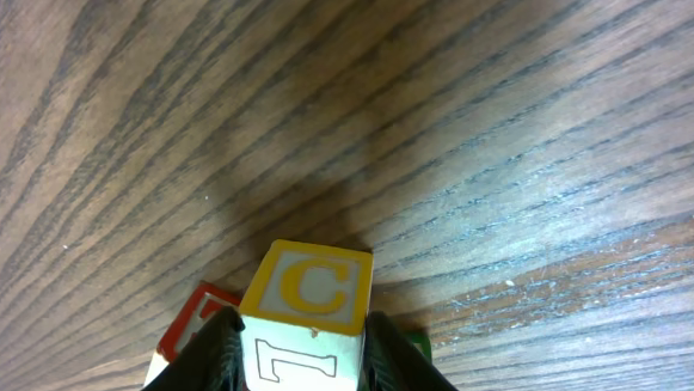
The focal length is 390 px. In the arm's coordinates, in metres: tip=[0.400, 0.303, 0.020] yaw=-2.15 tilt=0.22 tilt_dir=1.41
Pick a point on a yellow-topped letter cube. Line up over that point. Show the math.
Yellow-topped letter cube: at (305, 304)
Where the gripper would land: (312, 329)
Gap right in the image ≈ -0.001 m
Gap up in the image ≈ 0.008 m
Image right, in the arm's axes = (cos(yaw), sin(yaw)) = (cos(-2.15), sin(-2.15)) = (-0.547, -0.837)
Image up, in the arm's axes = (-sin(yaw), cos(yaw)) = (0.837, -0.547)
Move = gap right × image right + gap up × image up = -0.001 × (-0.547, -0.837) + 0.008 × (0.837, -0.547) = (0.007, -0.004) m
Target = tip + move = (0.400, 0.303) + (0.007, -0.004) = (0.407, 0.299) m
Length of the move = √(0.007² + (-0.004)²) = 0.008 m
Lined up before the move (within 0.02 m)? 0.008 < 0.02, so yes
